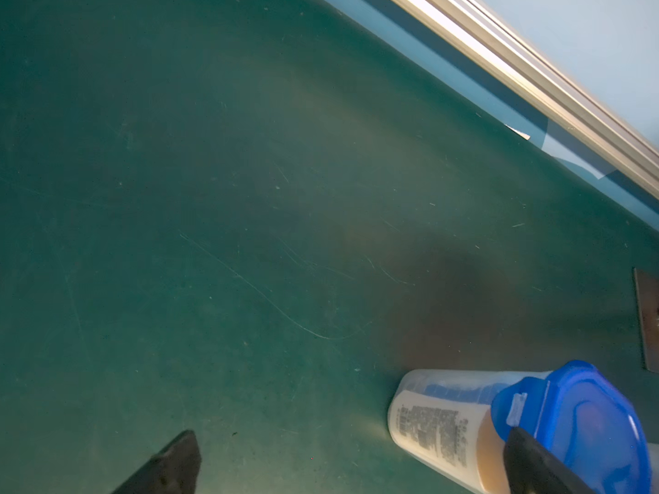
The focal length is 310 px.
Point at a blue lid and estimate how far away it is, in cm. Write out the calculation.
Location: (578, 416)
Endpoints: (518, 383), (650, 466)
Apparent span = sqrt((650 - 518)**2 + (466 - 383)**2) = 156 px
True span ~ 7.7 cm
Depth = focal length * true span / apparent span = 310 * 7.7 / 156 = 15.3 cm
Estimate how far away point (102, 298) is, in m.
0.203
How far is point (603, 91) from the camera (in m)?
0.357
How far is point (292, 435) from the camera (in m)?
0.229
